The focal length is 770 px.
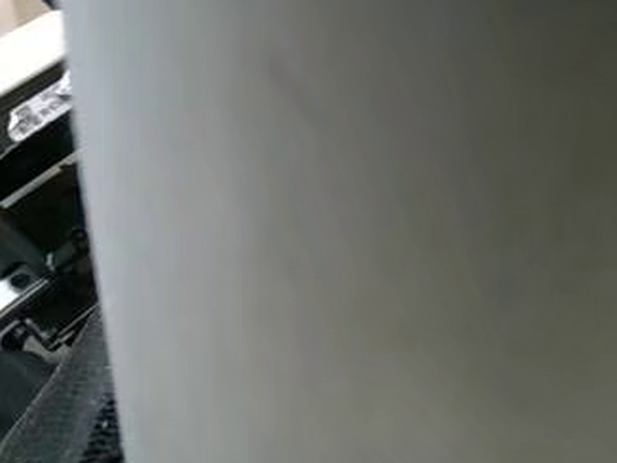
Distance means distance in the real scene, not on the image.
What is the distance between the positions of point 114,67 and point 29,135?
0.14 meters

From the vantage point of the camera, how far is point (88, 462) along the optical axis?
6.6cm

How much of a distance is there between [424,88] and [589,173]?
0.038 feet

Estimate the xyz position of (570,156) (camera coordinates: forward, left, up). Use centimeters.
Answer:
(4.7, -1.6, 0.5)

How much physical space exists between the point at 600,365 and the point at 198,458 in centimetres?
3.0

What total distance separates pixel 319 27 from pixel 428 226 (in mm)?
14

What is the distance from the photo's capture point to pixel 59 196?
205mm

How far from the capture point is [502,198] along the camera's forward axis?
48 mm

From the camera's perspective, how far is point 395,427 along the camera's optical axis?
56mm

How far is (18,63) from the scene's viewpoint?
0.586ft

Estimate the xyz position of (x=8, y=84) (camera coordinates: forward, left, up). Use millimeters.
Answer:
(175, 70, 34)

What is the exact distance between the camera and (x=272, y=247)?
51mm

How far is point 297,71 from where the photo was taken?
0.149ft

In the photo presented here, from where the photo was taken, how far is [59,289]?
203 millimetres

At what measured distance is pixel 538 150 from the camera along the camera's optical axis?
0.05 metres

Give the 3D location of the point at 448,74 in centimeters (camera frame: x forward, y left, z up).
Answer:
(4.5, -0.8, 0.9)

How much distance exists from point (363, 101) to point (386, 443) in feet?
0.08
